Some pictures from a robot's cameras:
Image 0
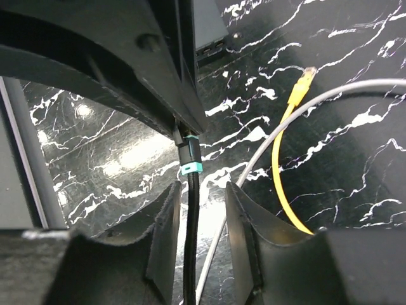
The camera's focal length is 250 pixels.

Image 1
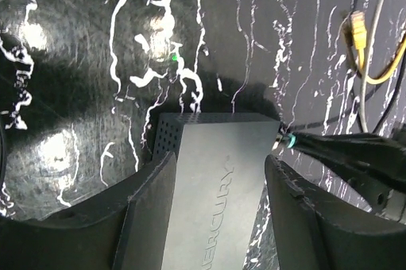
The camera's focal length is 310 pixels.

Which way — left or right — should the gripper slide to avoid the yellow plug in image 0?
left
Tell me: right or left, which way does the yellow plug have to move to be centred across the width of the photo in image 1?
left
